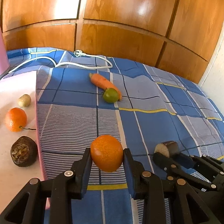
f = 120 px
How far is the small potato at [24, 100] from me, looking through this camera? Report lengths in mm.
Answer:
Estimated at 178 millimeters.
Say how far the pink-rimmed tray at [27, 175] is from the green fruit at [111, 95]. Report lengths in mm.
Answer:
About 210 millimeters apart.
Quick one: depth of the spot at [117, 112]? Report lengths in mm.
Answer:
The spot at [117, 112] sits about 239 millimeters away.
Find the depth of the dark round root at [23, 154]. Report lengths in mm.
Answer:
108 millimeters.
Length of the straight line joining the carrot at [103, 82] and the dark round root at [23, 154]? Report lengths in mm.
Answer:
About 228 millimeters apart.
How far does the spot at [164, 124] lie from the point of view of this shot? Report lengths in mm.
Answer:
Approximately 239 millimeters.
